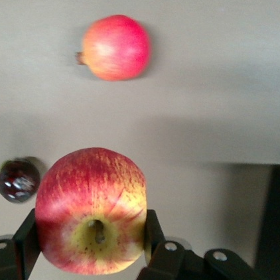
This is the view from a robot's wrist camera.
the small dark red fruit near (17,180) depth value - 353 mm
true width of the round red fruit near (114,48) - 80 mm
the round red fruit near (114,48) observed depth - 274 mm
